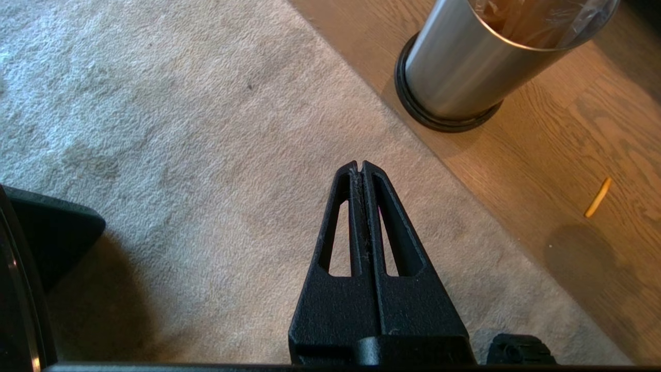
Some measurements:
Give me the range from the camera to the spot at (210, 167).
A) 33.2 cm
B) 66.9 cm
B

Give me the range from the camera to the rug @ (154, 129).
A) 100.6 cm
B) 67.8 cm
B

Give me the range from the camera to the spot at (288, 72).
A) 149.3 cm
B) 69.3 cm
B

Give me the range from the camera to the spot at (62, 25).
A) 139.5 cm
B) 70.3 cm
B

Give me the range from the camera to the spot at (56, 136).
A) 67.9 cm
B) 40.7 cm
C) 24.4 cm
A

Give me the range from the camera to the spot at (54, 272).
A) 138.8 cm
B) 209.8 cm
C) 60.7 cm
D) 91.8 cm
C

